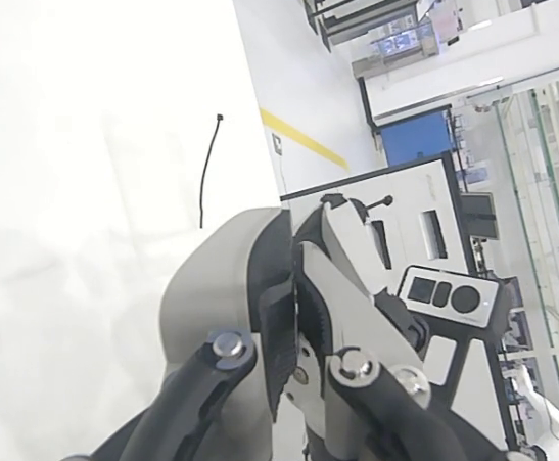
(1) Give me the range from the camera to point (508, 206). I need it in feet.
Solution: 15 ft
(2) What's the range from the camera to point (558, 120) (feet)?
Solution: 14 ft
(3) What's the straight distance from point (533, 320) over to point (508, 206) (feet)?
Solution: 4 ft
(4) Tell me which of point (136, 28) and point (538, 198) sits nearer to the lens.
Solution: point (136, 28)
